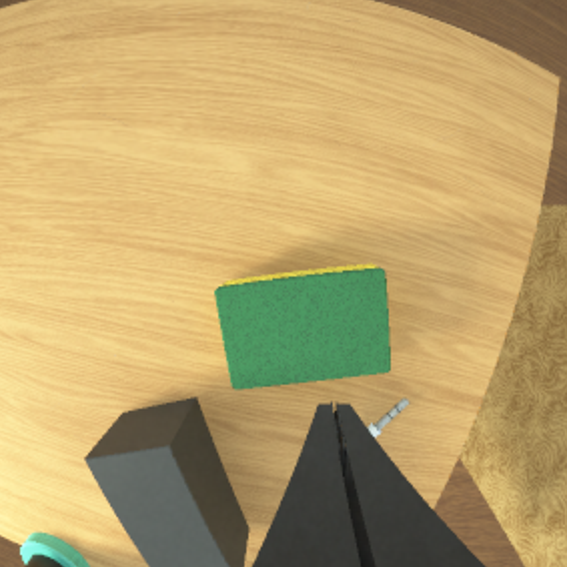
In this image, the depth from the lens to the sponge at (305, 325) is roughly 21.4 centimetres.
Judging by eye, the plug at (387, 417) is 24.6 centimetres from the camera.
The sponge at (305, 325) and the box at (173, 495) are 13.1 centimetres apart.
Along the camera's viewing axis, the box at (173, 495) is 19.6 centimetres out.
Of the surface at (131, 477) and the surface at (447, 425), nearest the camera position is the surface at (131, 477).
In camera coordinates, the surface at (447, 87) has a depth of 22.0 centimetres.
